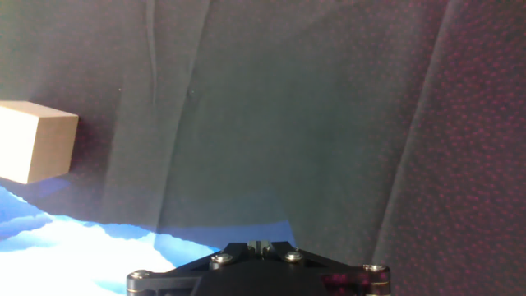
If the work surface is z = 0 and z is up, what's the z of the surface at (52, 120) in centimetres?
It's 3.8 cm up.
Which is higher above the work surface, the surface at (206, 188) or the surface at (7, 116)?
It's the surface at (7, 116).
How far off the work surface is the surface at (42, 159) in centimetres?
It's 4.2 cm up.
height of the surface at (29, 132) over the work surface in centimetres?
It's 5.7 cm up.
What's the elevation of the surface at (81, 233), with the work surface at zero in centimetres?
It's 0.0 cm up.
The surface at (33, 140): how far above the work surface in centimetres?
Its height is 5.6 cm.
